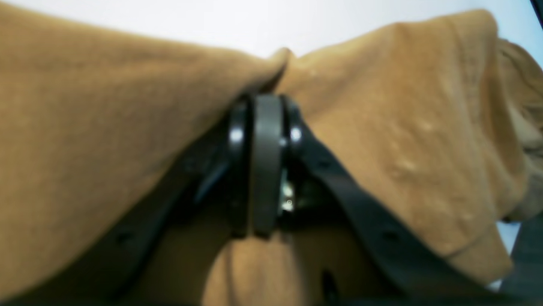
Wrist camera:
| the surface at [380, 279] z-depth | 2.4 in. |
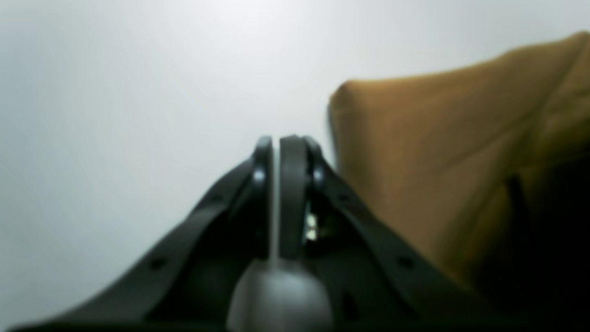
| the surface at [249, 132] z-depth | 5.0 in. |
